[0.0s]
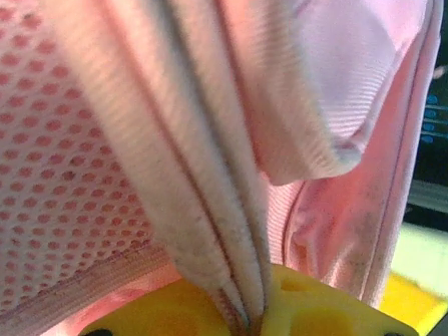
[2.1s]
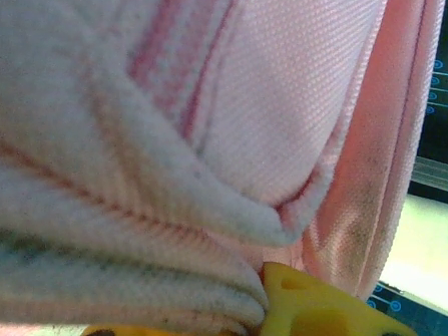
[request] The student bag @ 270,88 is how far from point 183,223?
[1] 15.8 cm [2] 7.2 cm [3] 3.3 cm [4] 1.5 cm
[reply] [3] 3.3 cm
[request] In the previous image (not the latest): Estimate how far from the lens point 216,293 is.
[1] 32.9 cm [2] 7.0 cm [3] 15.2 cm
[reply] [2] 7.0 cm
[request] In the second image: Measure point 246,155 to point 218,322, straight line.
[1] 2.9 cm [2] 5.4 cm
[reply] [1] 2.9 cm
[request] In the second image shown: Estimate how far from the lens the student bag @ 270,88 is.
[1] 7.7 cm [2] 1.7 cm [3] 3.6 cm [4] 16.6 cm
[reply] [1] 7.7 cm
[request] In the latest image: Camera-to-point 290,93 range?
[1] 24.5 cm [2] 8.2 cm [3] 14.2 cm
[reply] [2] 8.2 cm
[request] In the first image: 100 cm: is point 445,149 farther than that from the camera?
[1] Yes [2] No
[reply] [2] No
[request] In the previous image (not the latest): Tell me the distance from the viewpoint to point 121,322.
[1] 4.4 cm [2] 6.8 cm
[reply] [2] 6.8 cm
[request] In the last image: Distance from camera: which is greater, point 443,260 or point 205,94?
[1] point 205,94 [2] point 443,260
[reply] [2] point 443,260
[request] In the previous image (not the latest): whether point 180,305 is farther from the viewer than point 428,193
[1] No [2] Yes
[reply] [1] No
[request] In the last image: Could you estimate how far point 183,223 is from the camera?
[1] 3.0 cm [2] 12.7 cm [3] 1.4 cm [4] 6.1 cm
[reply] [4] 6.1 cm
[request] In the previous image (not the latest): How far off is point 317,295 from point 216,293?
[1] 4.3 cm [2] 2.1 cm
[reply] [2] 2.1 cm
